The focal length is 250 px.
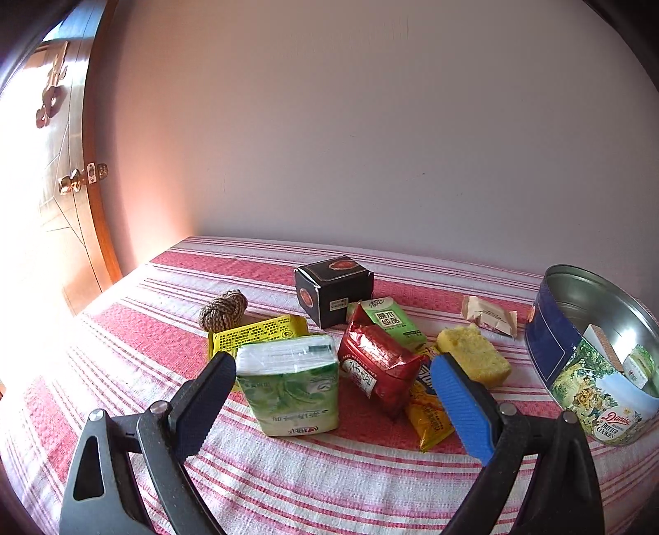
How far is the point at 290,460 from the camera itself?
131mm

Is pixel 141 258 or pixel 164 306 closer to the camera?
pixel 164 306

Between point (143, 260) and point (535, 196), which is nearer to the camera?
point (535, 196)

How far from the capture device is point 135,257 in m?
0.644

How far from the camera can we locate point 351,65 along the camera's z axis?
11.15 inches

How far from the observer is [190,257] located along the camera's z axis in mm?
401

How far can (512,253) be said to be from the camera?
357 mm

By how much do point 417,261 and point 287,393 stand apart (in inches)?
12.61

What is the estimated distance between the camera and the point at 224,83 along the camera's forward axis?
0.337 m

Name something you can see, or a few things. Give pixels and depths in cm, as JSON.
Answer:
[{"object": "black box", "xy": [334, 288], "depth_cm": 22.7}, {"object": "table", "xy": [124, 329], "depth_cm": 22.9}, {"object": "coarse woven striped cloth", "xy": [313, 473], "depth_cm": 12.3}, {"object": "red packet", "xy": [379, 366], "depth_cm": 14.9}]

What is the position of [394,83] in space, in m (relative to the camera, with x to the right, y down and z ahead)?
(0.096, -0.299, 0.284)

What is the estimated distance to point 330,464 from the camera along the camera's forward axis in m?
0.130

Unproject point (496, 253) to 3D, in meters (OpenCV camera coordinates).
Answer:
(0.285, -0.051, 0.368)

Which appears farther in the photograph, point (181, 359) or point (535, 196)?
point (535, 196)

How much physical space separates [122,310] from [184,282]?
0.346 feet

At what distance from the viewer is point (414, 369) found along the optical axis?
0.139 meters

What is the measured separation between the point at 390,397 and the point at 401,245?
31.4 centimetres

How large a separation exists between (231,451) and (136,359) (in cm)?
14.7
